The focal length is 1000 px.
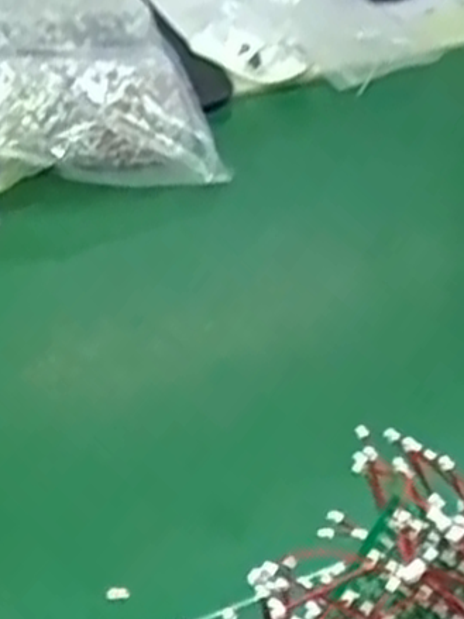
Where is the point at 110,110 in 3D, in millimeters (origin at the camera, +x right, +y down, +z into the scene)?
(-82, -132, 680)

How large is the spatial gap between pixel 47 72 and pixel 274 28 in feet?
0.69

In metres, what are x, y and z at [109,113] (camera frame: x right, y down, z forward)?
(-0.083, -0.130, 0.681)

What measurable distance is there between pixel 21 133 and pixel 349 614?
0.42 m

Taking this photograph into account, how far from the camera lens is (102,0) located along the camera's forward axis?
75.0cm

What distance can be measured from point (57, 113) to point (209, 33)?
21.4 centimetres

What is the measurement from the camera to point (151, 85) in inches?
27.80

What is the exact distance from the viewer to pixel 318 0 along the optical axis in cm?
89.4

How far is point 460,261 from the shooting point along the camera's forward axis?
4.891 feet

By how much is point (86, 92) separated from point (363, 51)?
253mm

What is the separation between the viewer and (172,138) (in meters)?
0.70

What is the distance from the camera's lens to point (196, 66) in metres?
0.84

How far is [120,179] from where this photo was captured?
0.69 meters

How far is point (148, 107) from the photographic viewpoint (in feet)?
2.30

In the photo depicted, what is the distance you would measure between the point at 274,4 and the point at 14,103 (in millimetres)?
303

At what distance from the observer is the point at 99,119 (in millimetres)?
680

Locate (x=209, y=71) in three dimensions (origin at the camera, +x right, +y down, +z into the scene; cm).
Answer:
(-1.9, -19.0, 83.0)
